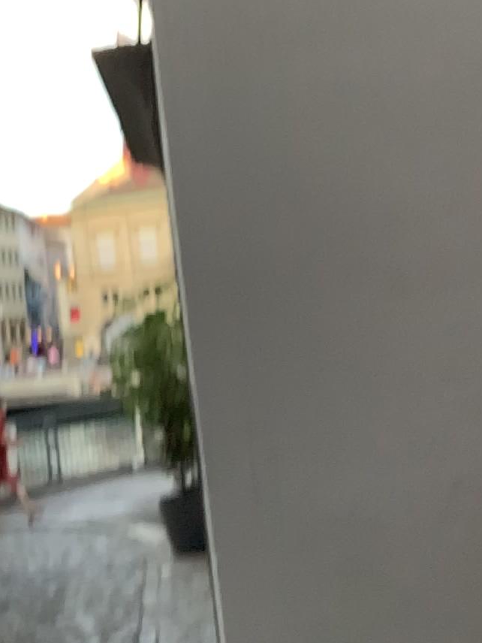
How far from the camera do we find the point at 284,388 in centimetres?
242

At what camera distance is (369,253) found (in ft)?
7.90

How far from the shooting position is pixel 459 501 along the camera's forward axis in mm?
2400

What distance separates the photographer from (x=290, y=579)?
241 centimetres

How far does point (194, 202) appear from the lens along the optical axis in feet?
8.04

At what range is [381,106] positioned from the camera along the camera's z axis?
2398 millimetres

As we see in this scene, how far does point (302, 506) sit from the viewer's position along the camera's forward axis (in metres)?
2.41

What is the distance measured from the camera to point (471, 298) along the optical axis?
94.3 inches

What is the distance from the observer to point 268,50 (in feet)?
7.93
